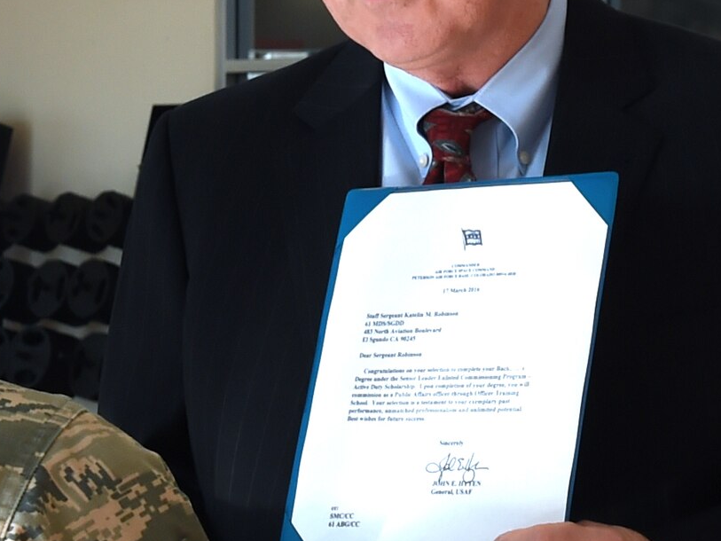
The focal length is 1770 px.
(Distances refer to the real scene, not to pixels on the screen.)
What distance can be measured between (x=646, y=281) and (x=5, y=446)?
82 centimetres

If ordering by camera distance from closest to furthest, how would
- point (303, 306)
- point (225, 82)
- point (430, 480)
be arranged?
point (430, 480) < point (303, 306) < point (225, 82)

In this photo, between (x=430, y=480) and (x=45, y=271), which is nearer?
(x=430, y=480)

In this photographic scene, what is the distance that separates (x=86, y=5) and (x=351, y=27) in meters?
6.28

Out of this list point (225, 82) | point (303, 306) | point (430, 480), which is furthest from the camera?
point (225, 82)

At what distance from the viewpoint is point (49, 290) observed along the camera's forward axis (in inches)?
297

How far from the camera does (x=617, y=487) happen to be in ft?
5.30

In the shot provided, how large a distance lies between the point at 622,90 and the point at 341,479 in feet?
1.74

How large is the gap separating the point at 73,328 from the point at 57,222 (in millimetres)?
474

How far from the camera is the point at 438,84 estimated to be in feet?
5.76

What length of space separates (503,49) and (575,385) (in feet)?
1.57

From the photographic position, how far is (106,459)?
3.29 feet

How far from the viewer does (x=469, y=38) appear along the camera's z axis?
5.61 feet

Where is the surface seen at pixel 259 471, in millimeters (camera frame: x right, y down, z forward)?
(-96, 191, 1682)

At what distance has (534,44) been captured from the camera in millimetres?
1766

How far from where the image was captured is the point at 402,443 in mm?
1415

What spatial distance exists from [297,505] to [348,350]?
135mm

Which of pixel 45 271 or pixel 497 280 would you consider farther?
pixel 45 271

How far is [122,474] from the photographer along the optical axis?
1.00 meters

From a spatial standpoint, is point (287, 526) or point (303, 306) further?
point (303, 306)

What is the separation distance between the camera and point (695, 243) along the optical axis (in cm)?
166

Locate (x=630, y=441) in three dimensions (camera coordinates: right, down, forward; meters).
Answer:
(0.24, 0.15, 1.62)

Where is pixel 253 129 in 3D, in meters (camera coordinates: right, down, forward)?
(-0.11, -0.15, 1.84)
